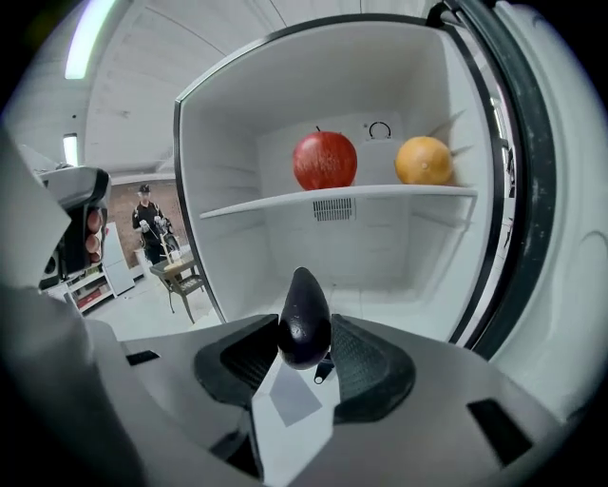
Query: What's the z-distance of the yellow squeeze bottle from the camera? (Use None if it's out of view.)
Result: None
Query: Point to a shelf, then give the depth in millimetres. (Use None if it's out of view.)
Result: <256, 205>, 157 millimeters
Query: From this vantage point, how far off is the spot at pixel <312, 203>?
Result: 333 millimeters
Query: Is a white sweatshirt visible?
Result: no
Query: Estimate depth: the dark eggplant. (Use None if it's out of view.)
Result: 106 millimeters
